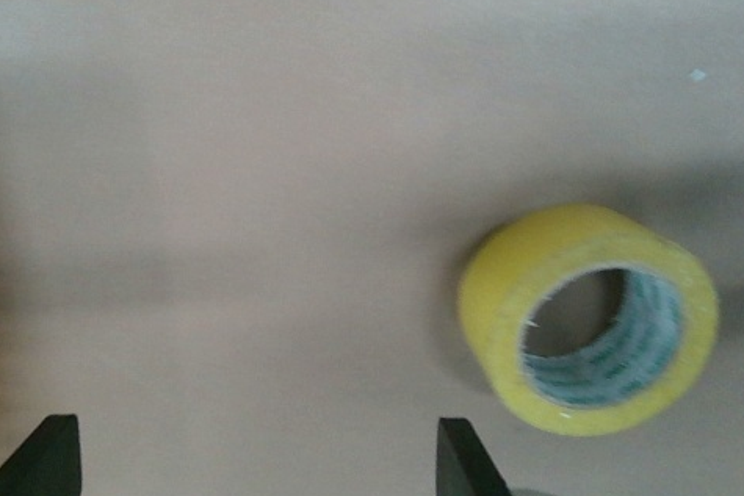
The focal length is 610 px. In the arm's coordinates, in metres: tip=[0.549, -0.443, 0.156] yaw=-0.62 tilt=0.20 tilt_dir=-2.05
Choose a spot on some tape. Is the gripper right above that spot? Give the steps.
Tape: pixel (589, 319)
Spot straight below the gripper: (267, 256)
Gap right in the picture ≈ 0.175 m
Gap up in the picture ≈ -0.040 m
Picture right, in the arm's axes = (cos(yaw), sin(yaw)) = (cos(-0.62), sin(-0.62)) = (0.814, -0.581)
Picture up, in the arm's axes = (-sin(yaw), cos(yaw)) = (0.581, 0.814)
Move = gap right * picture right + gap up * picture up = 0.175 * (0.814, -0.581) + (-0.040) * (0.581, 0.814) = (0.119, -0.134) m
Goal = tip + move = (0.549, -0.443) + (0.119, -0.134) = (0.668, -0.577) m
Length of the move = sqrt(0.119^2 + (-0.134)^2) = 0.179 m
Lined up (within 0.02 m)? 0.179 >= 0.02, so no
